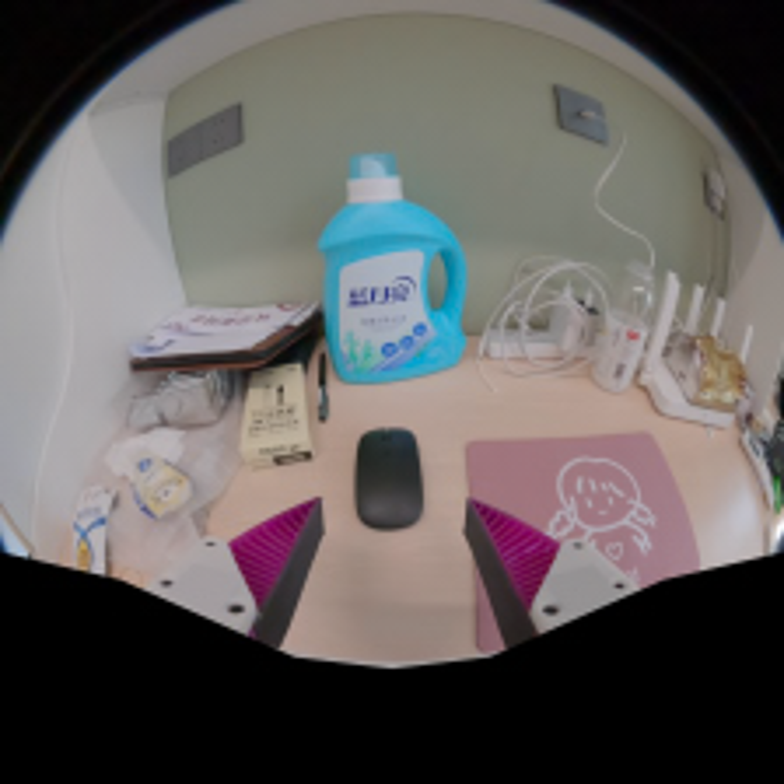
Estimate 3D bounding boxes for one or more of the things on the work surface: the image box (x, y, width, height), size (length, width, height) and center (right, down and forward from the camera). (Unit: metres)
- black computer mouse: [357, 427, 67, 101]; [0.093, 0.052, 0.026]; [-0.002, 0.076, 0.262] m

